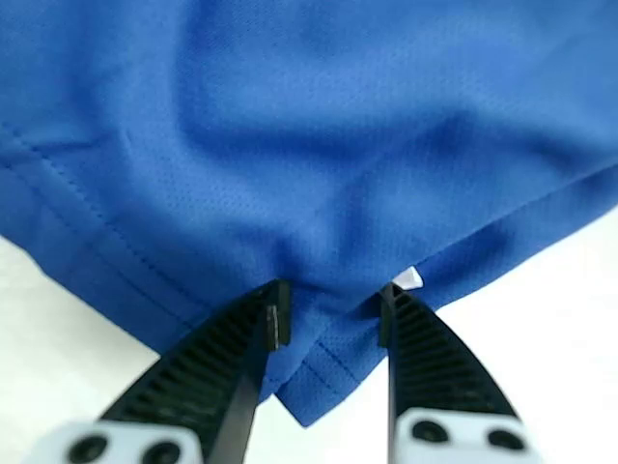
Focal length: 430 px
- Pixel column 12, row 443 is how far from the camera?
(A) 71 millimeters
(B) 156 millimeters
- (B)
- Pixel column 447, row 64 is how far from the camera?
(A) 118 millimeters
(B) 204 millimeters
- (A)
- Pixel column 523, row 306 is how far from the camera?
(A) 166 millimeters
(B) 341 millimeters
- (A)
